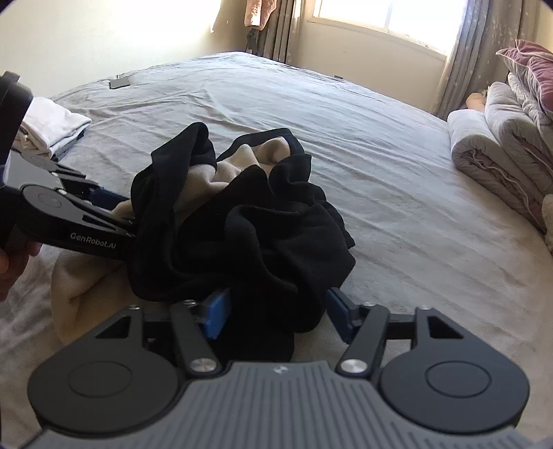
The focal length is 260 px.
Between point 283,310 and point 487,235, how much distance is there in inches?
16.06

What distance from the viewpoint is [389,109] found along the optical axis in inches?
34.54

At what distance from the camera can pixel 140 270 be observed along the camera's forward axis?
0.498 ft

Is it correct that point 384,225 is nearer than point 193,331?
No

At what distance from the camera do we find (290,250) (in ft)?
0.531

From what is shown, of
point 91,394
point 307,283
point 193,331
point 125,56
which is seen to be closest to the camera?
point 91,394

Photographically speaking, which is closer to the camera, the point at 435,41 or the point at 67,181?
the point at 67,181

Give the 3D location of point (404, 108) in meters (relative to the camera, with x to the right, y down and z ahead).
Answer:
(0.590, -0.569, 1.001)

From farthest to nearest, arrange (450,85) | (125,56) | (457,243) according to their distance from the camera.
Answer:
(450,85)
(125,56)
(457,243)

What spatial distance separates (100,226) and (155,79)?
937 millimetres

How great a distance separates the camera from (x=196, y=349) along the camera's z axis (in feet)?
0.205

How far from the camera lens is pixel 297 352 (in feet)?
0.581

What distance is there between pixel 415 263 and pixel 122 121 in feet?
1.957

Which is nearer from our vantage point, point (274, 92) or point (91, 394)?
point (91, 394)

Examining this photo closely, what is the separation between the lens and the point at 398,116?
32.31 inches

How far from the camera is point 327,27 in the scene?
6.080 feet

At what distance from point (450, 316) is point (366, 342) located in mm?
227

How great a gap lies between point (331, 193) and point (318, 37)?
2431mm

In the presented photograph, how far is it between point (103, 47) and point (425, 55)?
8.239ft

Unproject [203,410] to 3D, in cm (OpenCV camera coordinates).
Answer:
(-1.5, 3.7, 4.1)

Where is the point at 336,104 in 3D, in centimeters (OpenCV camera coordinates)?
(18.9, -40.6, 74.7)

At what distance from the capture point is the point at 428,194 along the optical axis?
39.8cm

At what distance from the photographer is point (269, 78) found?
938mm
